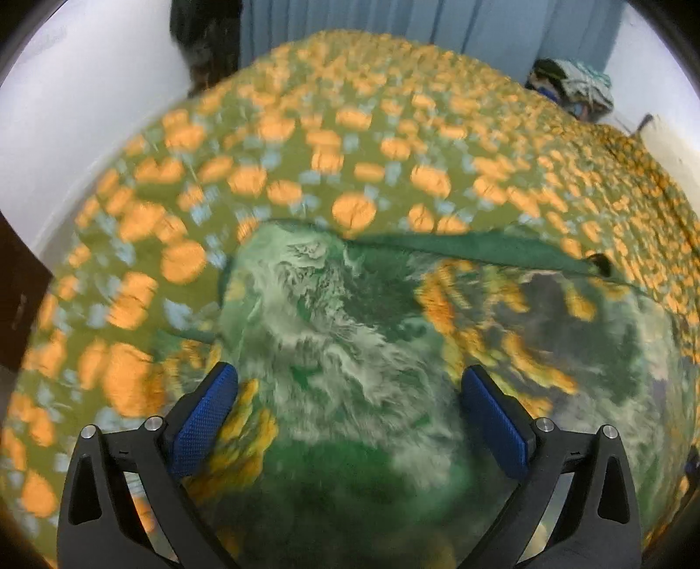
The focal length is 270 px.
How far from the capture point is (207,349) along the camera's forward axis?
131 millimetres

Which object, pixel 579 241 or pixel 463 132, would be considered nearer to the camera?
pixel 579 241

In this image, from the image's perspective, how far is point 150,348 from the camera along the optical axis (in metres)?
0.124

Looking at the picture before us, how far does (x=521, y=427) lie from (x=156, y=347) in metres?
0.178

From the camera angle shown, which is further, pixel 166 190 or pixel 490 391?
pixel 166 190

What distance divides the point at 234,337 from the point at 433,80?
0.701m

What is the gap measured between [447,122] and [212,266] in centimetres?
39.1

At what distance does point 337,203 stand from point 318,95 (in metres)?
0.260

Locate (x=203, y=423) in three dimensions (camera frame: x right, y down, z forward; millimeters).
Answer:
(-51, 46, 75)

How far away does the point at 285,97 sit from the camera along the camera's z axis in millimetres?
320

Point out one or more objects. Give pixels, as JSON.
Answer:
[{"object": "large green garment", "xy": [341, 333]}]

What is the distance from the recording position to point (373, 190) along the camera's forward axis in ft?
0.744

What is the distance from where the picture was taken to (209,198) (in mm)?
190

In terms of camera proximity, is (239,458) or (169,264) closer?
(239,458)

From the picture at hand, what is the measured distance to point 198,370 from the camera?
0.122 metres

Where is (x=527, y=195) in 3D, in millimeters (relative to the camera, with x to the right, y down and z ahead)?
(232, -124, 281)

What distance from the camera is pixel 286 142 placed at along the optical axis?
0.240 metres

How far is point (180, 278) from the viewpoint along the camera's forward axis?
0.151 metres
